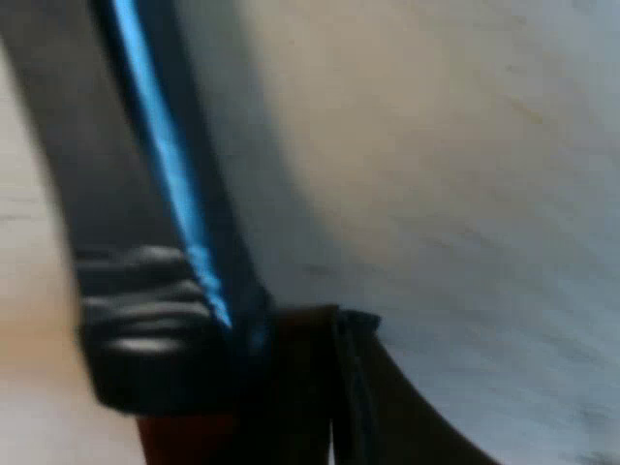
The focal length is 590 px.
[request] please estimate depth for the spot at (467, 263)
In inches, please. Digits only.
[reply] 4.2
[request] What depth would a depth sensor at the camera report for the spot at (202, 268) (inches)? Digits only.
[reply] 4.1
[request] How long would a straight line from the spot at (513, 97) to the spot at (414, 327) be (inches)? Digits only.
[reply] 1.8
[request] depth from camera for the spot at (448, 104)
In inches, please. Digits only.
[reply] 3.7
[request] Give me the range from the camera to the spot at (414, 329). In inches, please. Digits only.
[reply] 4.4
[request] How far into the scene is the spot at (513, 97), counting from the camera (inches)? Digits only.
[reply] 3.7
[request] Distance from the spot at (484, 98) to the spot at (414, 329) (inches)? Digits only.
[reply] 1.8
